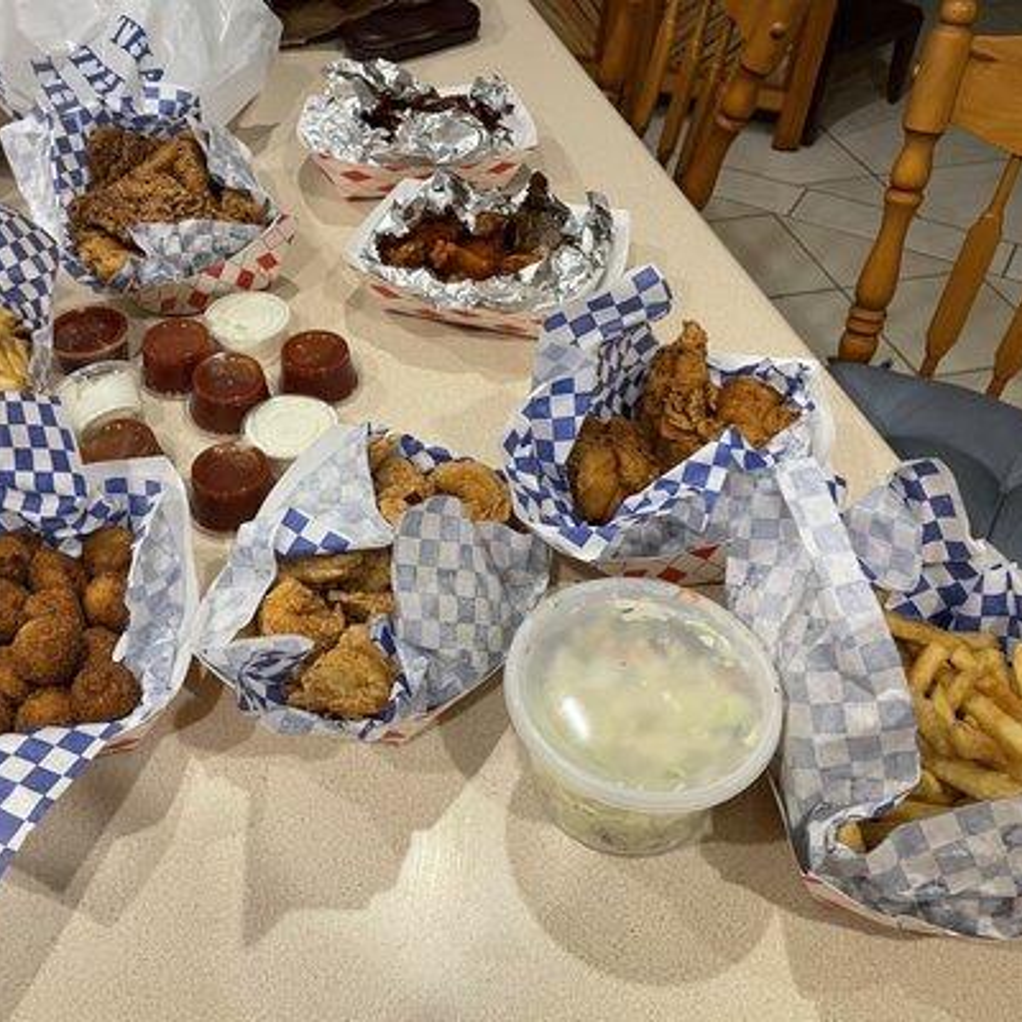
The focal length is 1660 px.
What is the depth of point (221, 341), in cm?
124.1
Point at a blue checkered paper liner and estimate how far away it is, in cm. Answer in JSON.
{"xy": [875, 706], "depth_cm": 87.5}
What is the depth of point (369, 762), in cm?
98.4
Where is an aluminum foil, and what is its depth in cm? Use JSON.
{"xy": [509, 289], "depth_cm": 123.9}
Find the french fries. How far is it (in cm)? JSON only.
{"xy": [974, 726], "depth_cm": 90.2}
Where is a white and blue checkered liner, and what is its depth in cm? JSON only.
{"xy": [427, 588], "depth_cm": 95.3}
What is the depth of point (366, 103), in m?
1.458
